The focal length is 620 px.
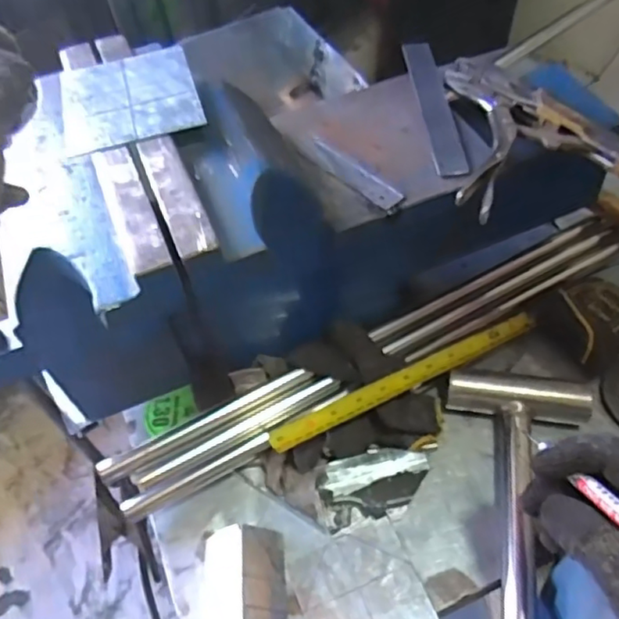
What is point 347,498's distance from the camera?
0.524m

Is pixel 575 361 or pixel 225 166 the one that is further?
pixel 575 361

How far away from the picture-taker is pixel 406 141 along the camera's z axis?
20.22 inches

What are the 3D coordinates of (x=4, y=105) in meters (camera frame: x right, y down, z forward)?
(-0.136, -0.091, 0.278)

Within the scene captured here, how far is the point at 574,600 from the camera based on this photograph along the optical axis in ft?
1.439

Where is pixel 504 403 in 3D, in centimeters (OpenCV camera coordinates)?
(16.8, 8.1, 53.8)

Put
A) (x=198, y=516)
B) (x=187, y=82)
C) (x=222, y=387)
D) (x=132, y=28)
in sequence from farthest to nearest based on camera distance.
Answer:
(x=132, y=28), (x=222, y=387), (x=198, y=516), (x=187, y=82)

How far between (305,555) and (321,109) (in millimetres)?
374

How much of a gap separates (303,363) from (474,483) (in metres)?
0.181

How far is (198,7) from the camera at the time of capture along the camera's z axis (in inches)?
48.59

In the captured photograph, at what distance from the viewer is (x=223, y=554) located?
0.490 m

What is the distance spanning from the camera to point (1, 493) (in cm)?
109.9

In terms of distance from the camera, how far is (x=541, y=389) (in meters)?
0.534

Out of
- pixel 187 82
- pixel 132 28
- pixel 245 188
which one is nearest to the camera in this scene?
pixel 245 188

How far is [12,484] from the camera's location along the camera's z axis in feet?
3.657

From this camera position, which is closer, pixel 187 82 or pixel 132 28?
pixel 187 82

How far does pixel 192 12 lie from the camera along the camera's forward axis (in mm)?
1228

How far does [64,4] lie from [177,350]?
78.7cm

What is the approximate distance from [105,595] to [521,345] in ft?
2.517

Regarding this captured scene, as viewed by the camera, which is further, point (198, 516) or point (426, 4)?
point (426, 4)

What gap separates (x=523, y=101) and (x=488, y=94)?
3.1 centimetres

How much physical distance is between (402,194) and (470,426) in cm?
22.2

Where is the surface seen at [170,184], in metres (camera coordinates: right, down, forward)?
(-0.086, -0.077, 0.385)
